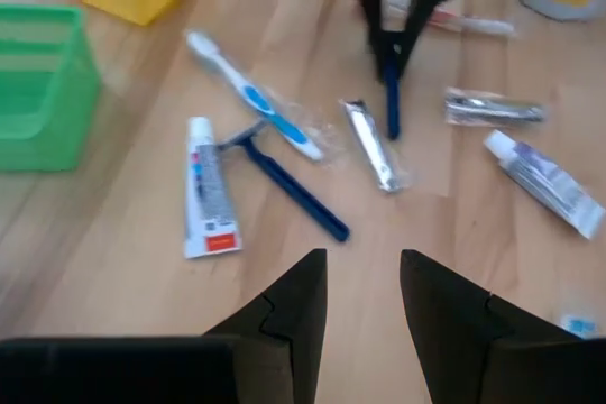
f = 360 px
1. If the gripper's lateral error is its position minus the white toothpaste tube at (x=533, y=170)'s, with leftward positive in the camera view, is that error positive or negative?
positive
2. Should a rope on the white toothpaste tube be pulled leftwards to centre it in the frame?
yes
